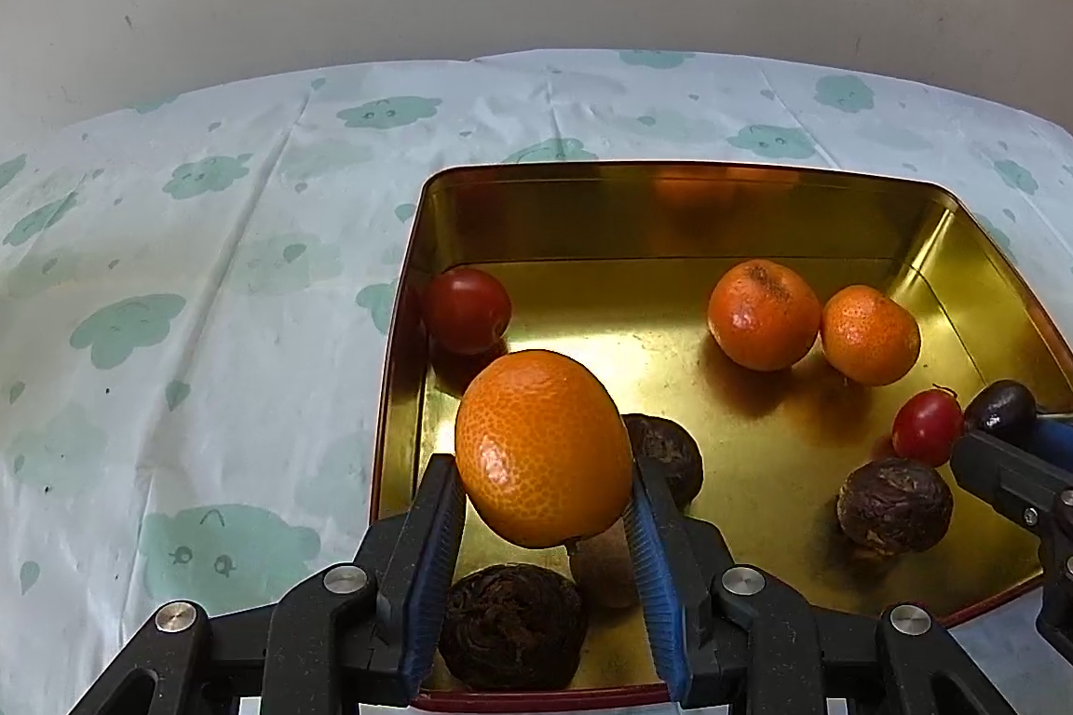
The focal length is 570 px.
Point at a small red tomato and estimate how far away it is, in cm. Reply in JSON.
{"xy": [468, 307], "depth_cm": 19.3}
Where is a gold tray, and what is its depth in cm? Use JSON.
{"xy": [608, 257], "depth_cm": 24.5}
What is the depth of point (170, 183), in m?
0.297
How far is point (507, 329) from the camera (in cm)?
21.8
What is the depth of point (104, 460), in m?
0.169
